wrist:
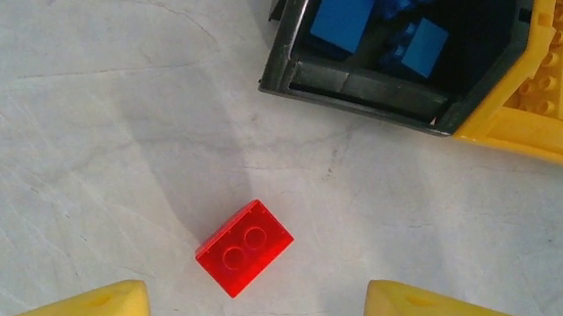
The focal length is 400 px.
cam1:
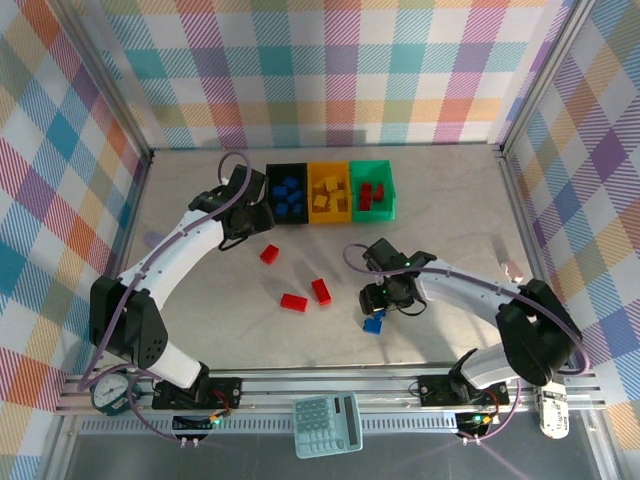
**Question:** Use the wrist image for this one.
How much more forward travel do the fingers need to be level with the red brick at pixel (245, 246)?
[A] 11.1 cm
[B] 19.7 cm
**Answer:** [A] 11.1 cm

